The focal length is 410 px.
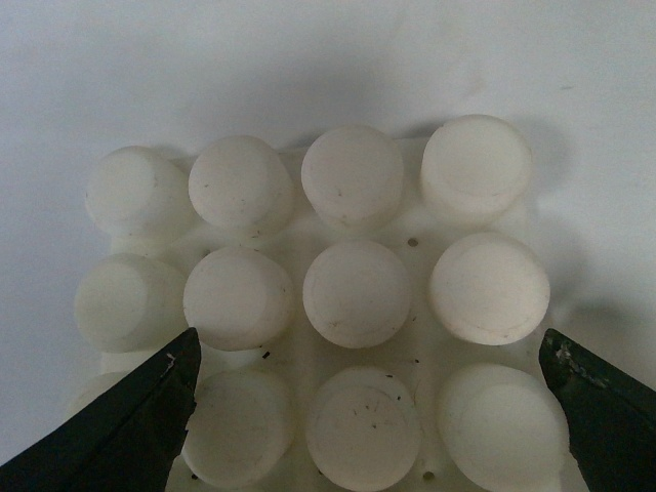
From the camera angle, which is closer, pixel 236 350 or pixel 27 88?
pixel 236 350

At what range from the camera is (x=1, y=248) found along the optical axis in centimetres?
13.2

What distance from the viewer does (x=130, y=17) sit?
0.472 ft

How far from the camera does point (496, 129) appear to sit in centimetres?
9.5

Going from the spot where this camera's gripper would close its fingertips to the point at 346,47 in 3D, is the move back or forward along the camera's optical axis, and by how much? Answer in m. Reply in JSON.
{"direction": "forward", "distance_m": 0.028}

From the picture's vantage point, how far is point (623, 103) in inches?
4.41

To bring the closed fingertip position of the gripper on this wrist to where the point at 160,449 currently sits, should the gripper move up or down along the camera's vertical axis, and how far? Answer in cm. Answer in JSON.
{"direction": "down", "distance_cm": 1.8}

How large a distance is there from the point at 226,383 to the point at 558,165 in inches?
4.08

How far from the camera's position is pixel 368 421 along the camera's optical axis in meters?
0.09

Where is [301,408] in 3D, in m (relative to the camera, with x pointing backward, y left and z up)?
(-0.103, 0.007, -0.040)

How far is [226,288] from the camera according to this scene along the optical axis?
0.318ft

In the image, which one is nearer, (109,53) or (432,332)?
(432,332)

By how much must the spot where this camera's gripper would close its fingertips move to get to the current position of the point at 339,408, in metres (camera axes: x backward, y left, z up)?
(0.013, 0.005, -0.011)

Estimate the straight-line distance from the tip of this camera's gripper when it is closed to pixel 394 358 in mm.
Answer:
10

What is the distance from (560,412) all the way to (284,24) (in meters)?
0.14

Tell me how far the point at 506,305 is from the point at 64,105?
6.05 inches

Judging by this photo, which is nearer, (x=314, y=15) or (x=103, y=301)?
(x=103, y=301)

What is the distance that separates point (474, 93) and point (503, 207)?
0.04 m

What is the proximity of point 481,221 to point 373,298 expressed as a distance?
35 millimetres

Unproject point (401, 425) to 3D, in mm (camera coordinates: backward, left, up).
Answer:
(-85, -15, -37)

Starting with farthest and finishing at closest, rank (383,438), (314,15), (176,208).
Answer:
(314,15), (176,208), (383,438)

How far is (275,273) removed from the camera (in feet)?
0.33

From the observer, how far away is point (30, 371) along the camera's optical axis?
0.12 meters

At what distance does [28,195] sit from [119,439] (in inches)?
4.18

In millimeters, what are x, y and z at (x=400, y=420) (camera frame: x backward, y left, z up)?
(-86, -15, -36)

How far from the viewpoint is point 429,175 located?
9.7 cm

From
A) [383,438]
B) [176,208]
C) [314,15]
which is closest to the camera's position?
[383,438]
